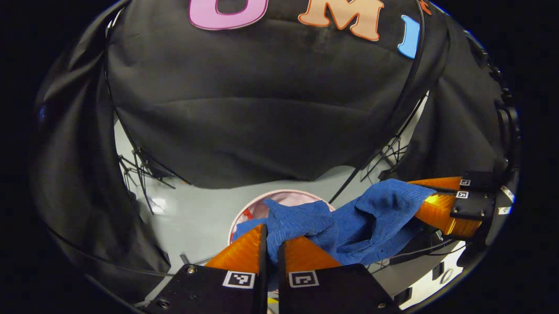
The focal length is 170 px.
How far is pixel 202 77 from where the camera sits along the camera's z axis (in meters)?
0.453

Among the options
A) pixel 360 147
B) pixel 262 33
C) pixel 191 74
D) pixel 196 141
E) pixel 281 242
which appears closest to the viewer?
pixel 281 242

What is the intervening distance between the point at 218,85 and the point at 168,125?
0.280 metres

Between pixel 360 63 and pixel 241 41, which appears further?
pixel 360 63

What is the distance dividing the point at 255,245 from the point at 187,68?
0.582 metres

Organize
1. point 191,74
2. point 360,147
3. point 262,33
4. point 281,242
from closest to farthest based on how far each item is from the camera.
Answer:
point 281,242 → point 262,33 → point 191,74 → point 360,147

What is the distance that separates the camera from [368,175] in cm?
100.6

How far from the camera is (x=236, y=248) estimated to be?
0.349 ft

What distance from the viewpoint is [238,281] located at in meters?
0.062

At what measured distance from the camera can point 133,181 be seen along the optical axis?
0.745m

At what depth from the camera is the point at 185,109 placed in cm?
52.0

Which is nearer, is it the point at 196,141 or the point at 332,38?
the point at 332,38

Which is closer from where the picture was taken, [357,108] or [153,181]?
[357,108]

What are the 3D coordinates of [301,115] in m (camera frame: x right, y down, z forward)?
(0.088, -0.182, 0.627)

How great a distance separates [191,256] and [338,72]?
1.125 m

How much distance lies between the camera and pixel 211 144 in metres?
0.652

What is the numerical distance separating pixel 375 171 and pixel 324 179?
0.396 metres

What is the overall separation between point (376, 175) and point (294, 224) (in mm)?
1098

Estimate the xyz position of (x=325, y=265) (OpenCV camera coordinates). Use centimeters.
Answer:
(3.1, 8.0, 8.5)

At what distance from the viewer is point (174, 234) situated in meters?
0.662

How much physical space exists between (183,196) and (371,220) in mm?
929

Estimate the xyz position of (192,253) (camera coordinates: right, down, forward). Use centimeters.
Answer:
(-43.1, 55.3, 62.0)

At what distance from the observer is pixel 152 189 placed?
78.4cm
